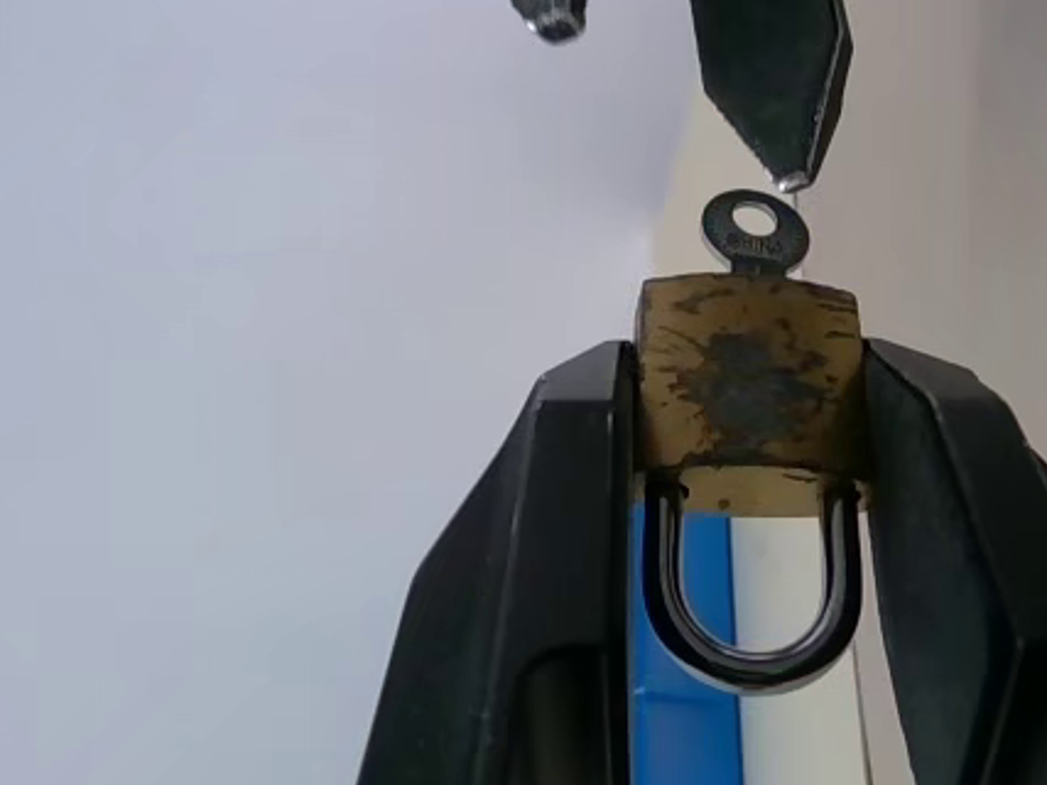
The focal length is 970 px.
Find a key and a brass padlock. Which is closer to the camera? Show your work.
Key: pixel (758, 229), depth: about 11.8 cm
Brass padlock: pixel (749, 379), depth: about 9.3 cm
Depths: 9.3 < 11.8
Answer: brass padlock
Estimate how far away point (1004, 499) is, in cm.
7.1
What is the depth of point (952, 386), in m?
0.09
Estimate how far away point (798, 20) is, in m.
0.17
